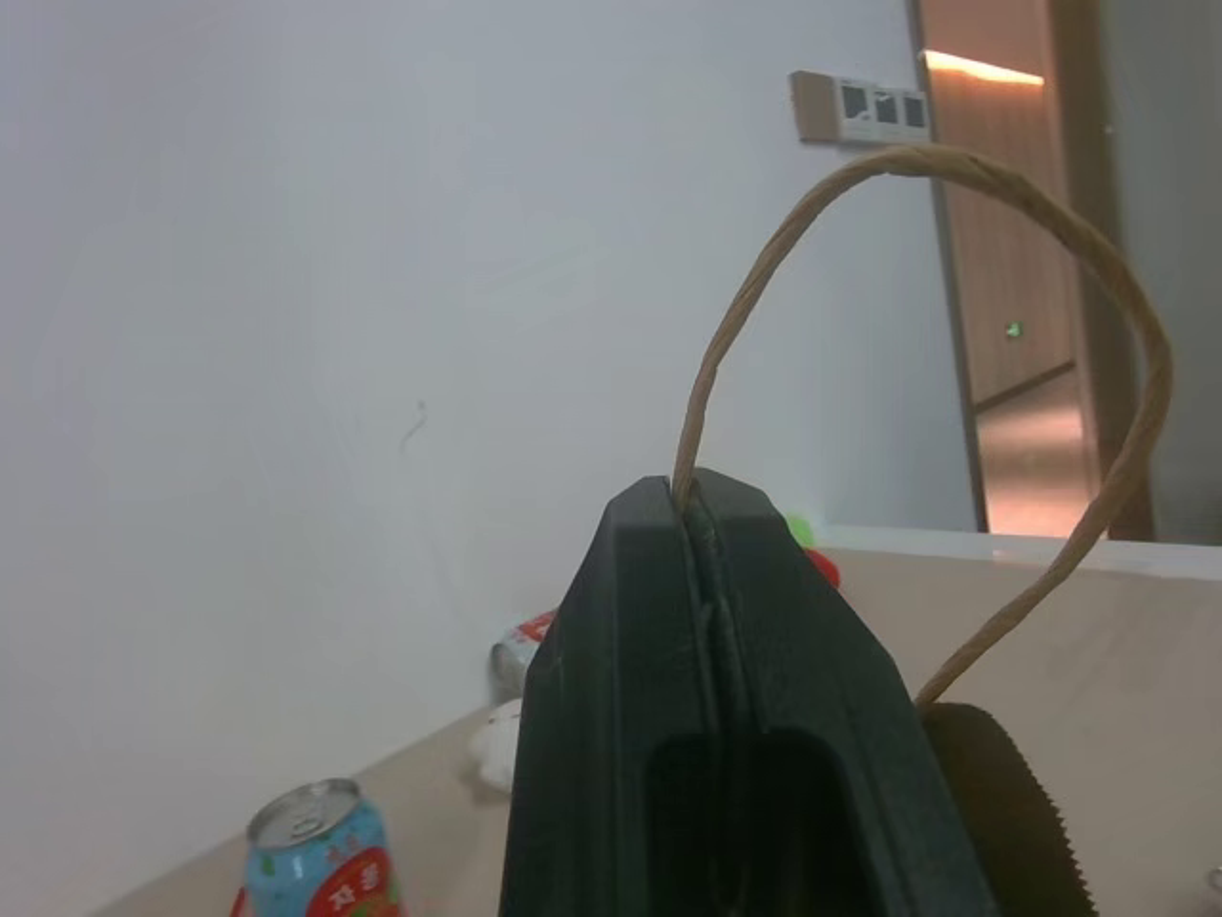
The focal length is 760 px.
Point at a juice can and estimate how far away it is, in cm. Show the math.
Pixel: (316, 860)
Edge pixels: (249, 848), (386, 848)
Span in pixels = 386 − 249 = 137 px
Actual span ≈ 6.1 cm
Distance = focal length × actual span ÷ span in pixels = 760 × 6.1 ÷ 137 = 33.8 cm
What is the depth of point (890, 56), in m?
1.12
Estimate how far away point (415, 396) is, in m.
0.66
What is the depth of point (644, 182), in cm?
83.0
